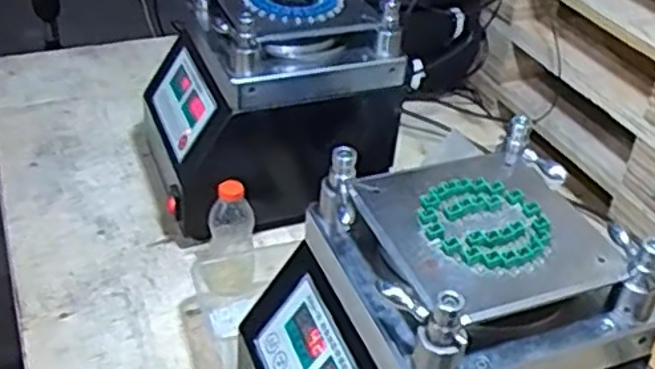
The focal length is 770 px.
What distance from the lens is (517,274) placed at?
1.870 ft

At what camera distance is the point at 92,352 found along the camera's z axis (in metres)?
0.830

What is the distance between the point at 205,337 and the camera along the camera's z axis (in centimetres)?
84.6

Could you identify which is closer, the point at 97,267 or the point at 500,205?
the point at 500,205

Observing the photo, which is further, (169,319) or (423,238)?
(169,319)

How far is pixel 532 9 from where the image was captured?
1.368 meters

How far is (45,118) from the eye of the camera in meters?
1.169

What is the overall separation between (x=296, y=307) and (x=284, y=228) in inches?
13.06

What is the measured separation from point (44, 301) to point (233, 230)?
9.00 inches

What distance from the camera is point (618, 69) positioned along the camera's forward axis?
122.2cm

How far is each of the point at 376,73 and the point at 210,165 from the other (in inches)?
9.14

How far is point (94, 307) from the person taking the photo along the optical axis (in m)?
0.886

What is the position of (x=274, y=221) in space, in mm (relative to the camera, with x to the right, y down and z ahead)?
(-69, 47, 1003)

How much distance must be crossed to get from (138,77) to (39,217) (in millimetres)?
355

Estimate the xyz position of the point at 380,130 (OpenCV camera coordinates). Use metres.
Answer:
(0.075, -0.076, 1.081)

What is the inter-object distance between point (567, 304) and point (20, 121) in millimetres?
877

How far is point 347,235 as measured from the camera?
640 mm

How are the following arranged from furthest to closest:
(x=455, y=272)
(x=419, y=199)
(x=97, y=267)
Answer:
(x=97, y=267), (x=419, y=199), (x=455, y=272)

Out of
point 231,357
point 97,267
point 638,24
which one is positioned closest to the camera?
point 231,357

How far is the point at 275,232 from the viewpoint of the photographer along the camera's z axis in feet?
3.306

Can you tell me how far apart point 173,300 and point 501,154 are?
420 millimetres

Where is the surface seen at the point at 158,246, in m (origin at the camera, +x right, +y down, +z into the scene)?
(-0.210, 0.077, 0.968)
